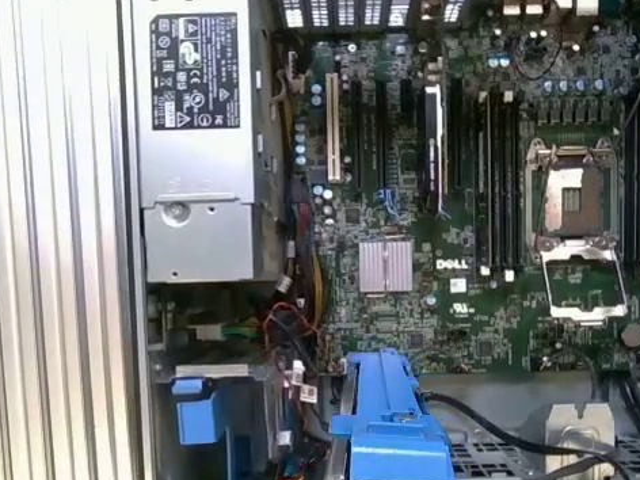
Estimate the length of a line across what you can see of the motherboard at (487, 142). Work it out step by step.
True size ≈ 29.3 cm
Edges: (484, 18), (495, 370)
Apparent size = √((495 − 484)² + (370 − 18)²) = 352 px
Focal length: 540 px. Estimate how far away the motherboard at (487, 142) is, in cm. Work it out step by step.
Distance = focal length × true size ÷ apparent size = 540 × 29.3 ÷ 352 = 44.9 cm
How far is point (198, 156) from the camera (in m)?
0.307
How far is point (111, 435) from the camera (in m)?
0.495
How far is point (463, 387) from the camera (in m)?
0.468
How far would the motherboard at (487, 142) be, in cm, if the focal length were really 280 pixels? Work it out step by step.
Distance = focal length × true size ÷ apparent size = 280 × 29.3 ÷ 352 = 23.3 cm
